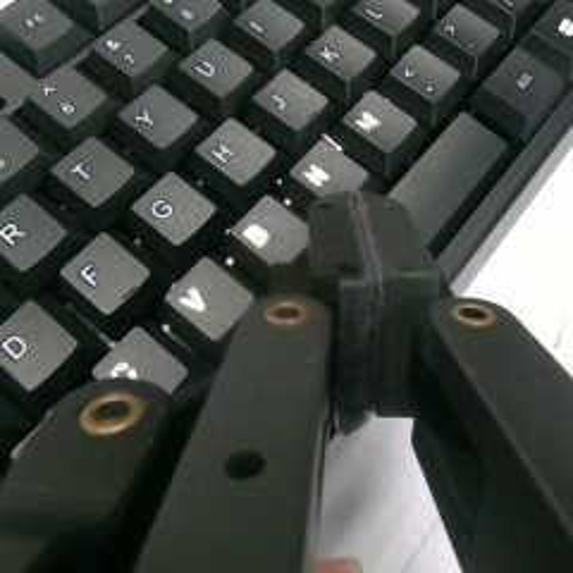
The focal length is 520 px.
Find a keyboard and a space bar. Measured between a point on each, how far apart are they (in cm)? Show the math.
Keyboard: pixel (63, 189), depth ≈ 10.9 cm
Space bar: pixel (440, 189), depth ≈ 11.6 cm
Gap across the image ≈ 8.1 cm
Depth gap = 11.6 − 10.9 = 0.7 cm
Straight-line distance = √(gap across the image² + depth gap²) = √(8.1² + 0.7²) = 8.1 cm
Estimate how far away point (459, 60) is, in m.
0.13
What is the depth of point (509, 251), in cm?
13.2
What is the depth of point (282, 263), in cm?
10.1
